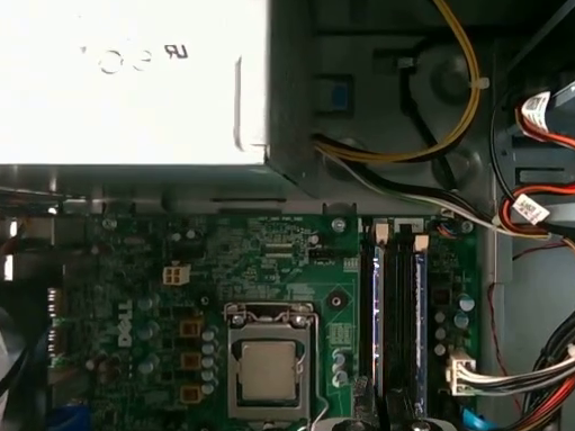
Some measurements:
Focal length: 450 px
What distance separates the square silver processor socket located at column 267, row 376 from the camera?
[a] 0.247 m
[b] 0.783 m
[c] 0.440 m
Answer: a
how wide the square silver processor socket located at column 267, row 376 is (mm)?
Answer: 31 mm.
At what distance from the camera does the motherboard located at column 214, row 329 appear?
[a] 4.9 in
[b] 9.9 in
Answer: b
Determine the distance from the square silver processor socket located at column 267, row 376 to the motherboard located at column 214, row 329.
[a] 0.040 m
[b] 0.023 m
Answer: a
